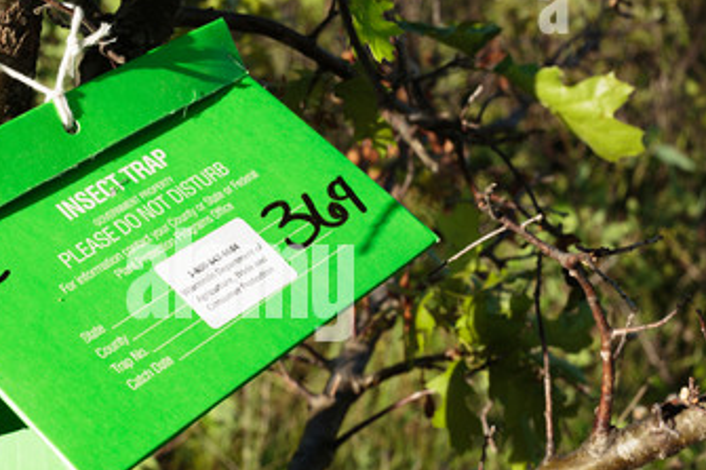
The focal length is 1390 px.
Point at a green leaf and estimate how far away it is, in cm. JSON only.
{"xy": [593, 112], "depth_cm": 86.9}
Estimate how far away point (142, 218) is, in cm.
70.2
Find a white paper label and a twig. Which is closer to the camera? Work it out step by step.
White paper label: at (226, 272), depth ≈ 69.4 cm
Twig: at (574, 272), depth ≈ 76.3 cm
Compare the depths: 69.4 < 76.3
Closer to the camera: white paper label
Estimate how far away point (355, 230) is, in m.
0.728
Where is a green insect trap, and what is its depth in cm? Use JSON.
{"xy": [114, 270], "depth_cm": 68.1}
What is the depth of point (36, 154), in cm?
69.5
